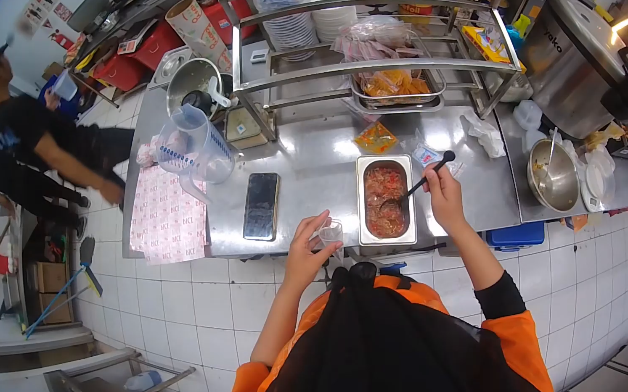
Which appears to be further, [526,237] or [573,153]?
[526,237]

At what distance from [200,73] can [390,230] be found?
2.066 ft

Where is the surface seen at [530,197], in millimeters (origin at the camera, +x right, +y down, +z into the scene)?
(563, -7, 499)

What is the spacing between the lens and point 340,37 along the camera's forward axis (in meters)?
0.588

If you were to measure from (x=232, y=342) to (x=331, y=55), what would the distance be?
63.01 inches

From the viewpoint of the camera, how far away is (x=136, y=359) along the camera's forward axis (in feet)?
4.847

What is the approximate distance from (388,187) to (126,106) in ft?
9.568

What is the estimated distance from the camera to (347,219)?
0.602 m

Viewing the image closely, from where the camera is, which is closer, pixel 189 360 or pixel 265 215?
pixel 265 215

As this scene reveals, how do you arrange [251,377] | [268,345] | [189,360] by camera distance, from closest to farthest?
[251,377] → [268,345] → [189,360]

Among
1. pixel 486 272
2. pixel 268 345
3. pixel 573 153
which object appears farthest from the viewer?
pixel 573 153

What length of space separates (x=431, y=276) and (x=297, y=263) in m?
1.145

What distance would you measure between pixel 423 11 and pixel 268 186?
1946 millimetres

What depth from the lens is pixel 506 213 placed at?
512 mm

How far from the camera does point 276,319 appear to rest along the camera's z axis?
422mm

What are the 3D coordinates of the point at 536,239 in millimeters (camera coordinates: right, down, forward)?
(916, 166, 757)

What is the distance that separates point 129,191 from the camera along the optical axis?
715 millimetres

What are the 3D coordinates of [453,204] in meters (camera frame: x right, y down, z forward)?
(0.228, 0.011, 0.378)

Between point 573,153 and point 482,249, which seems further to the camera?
point 573,153

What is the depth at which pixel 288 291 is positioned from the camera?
425 mm

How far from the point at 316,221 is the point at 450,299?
1266 millimetres

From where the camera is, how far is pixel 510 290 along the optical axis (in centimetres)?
33.1

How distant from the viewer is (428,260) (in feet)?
4.231
